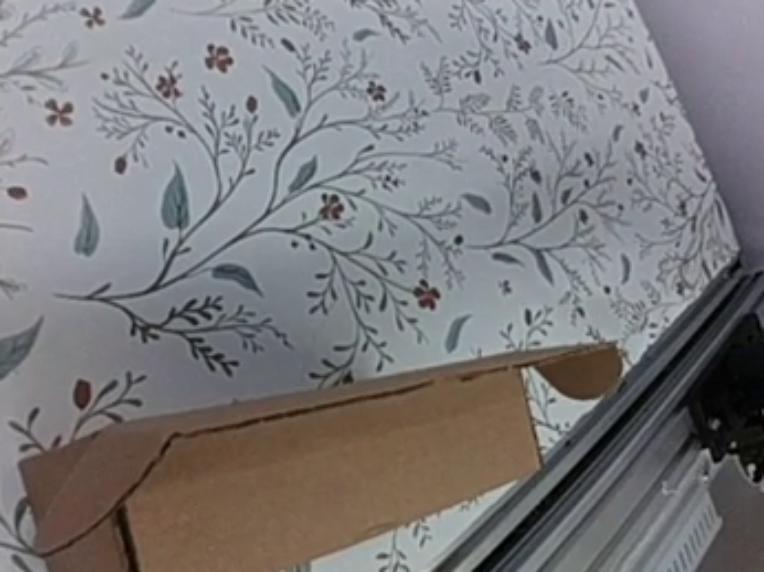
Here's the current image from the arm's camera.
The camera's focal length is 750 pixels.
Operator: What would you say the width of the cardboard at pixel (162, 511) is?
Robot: approx. 5.1 cm
